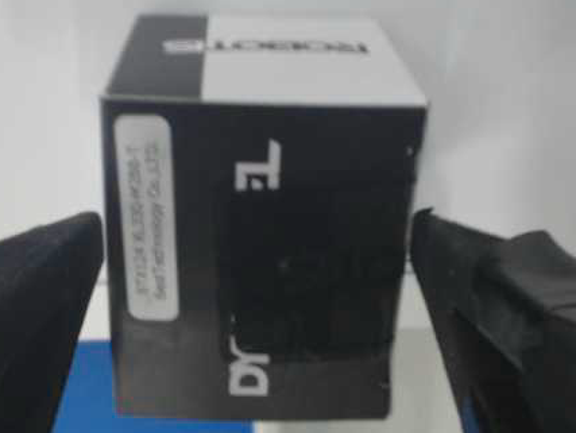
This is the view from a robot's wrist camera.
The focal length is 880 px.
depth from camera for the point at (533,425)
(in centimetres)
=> About 12.2cm.
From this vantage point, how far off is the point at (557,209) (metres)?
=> About 0.197m.
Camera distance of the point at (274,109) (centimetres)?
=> About 13.0cm.
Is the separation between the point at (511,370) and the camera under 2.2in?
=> No.
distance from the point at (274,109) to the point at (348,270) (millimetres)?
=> About 30mm.
